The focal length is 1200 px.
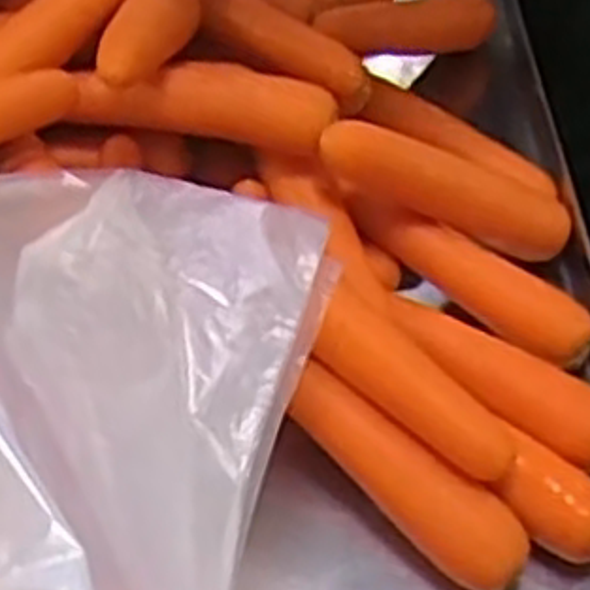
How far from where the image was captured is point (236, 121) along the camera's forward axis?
68.7 centimetres

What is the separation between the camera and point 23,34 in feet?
2.141

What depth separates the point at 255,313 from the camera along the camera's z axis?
0.515 metres

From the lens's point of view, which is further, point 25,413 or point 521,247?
point 521,247

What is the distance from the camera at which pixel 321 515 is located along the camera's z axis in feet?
2.064

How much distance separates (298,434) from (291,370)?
150 mm

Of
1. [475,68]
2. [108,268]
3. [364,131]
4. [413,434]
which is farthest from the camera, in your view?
[475,68]

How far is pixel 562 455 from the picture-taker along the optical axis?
2.028ft

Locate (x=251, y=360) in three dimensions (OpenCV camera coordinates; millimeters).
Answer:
(-18, 27, 500)

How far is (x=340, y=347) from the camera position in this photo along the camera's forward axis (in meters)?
0.613

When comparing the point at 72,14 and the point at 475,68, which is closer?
the point at 72,14

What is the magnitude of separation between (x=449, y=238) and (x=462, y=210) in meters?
0.018

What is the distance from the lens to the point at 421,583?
0.613m

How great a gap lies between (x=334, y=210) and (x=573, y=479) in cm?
20.4

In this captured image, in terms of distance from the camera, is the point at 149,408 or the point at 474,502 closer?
the point at 149,408

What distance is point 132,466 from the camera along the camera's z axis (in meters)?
0.529

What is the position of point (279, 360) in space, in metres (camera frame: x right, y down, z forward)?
(-0.006, 0.027, 0.498)

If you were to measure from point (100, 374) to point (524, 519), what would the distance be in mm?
222

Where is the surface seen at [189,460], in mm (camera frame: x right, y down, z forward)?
(-43, 68, 495)

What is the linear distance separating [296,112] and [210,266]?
17.4cm

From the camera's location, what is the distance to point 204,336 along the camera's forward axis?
50.9 cm

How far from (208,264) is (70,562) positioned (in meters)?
0.140

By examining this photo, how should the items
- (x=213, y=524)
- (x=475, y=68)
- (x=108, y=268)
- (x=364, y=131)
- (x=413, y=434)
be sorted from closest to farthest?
(x=213, y=524) → (x=108, y=268) → (x=413, y=434) → (x=364, y=131) → (x=475, y=68)
